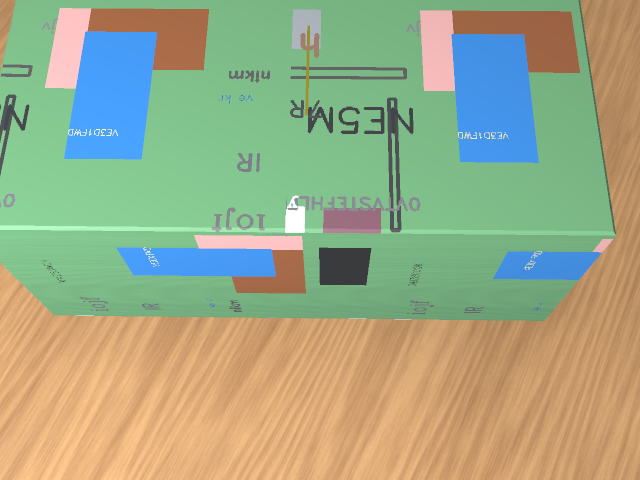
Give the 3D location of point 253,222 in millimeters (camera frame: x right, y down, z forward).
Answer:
(-16, -4, 188)

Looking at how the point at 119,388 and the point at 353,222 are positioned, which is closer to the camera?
the point at 353,222

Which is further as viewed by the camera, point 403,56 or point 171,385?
point 171,385

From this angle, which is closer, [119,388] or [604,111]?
[119,388]

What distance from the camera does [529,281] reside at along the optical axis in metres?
0.216

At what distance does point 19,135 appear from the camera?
0.198m

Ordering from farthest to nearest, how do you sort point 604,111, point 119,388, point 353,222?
1. point 604,111
2. point 119,388
3. point 353,222

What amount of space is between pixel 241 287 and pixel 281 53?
0.219ft

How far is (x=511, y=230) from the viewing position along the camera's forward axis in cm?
18.6

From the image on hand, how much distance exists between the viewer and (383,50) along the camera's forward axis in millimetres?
208

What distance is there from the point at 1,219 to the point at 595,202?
0.476 ft

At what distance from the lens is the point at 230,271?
212mm

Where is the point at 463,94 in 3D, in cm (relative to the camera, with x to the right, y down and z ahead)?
(3.8, -3.8, 20.2)

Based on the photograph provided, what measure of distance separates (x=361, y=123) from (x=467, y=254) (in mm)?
43

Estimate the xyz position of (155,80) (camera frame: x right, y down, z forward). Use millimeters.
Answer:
(-44, -42, 205)

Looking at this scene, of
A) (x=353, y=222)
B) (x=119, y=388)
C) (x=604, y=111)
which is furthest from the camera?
(x=604, y=111)

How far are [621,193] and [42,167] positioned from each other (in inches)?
7.42

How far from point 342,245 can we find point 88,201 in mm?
64

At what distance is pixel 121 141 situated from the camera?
19.7 cm

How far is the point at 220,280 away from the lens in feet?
0.717

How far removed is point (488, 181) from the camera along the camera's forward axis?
19.2 centimetres

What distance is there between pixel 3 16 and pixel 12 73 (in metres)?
0.111

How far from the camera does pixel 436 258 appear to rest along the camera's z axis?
201 mm
